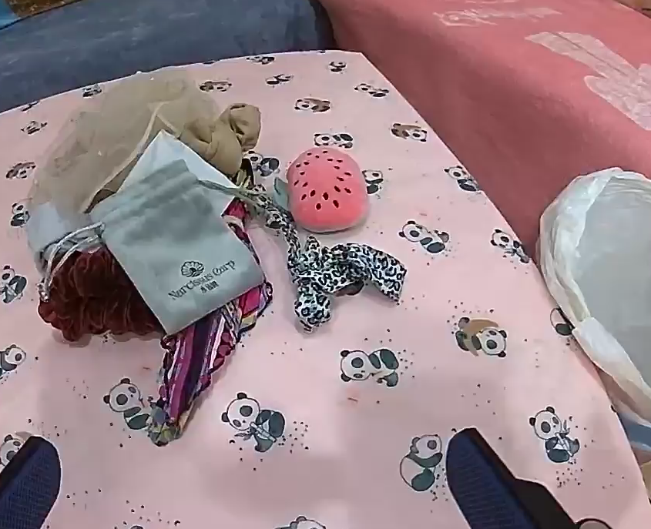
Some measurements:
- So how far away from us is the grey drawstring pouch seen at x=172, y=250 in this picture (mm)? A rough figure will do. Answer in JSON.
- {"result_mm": 275}
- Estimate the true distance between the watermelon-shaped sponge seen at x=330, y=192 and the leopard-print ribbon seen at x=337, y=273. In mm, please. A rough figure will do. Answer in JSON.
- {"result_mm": 67}
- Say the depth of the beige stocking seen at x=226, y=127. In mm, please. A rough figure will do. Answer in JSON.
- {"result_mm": 328}
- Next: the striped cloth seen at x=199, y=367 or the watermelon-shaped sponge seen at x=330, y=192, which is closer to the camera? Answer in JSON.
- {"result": "striped cloth"}
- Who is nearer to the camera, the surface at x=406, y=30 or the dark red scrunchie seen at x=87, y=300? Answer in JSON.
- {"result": "dark red scrunchie seen at x=87, y=300"}
